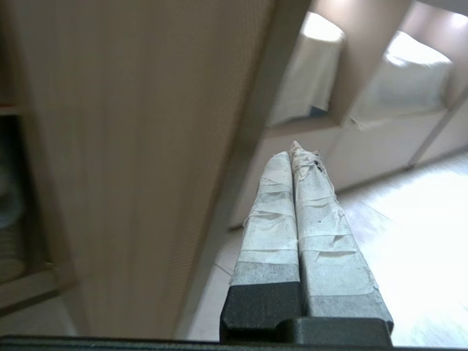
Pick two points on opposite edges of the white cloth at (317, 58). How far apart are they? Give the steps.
Physical size ≈ 29.7 cm
Opposite edges: (297, 116), (330, 23)
Apparent size = √((330 − 297)² + (116 − 23)²) = 99 px
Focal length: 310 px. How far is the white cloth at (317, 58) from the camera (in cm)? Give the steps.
Distance = focal length × physical size / apparent size = 310 × 29.7 / 99 = 93.0 cm
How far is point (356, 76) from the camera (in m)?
0.99
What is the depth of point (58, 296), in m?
0.79
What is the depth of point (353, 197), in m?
1.66
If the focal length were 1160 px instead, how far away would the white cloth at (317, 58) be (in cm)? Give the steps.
Distance = focal length × physical size / apparent size = 1160 × 29.7 / 99 = 348.0 cm
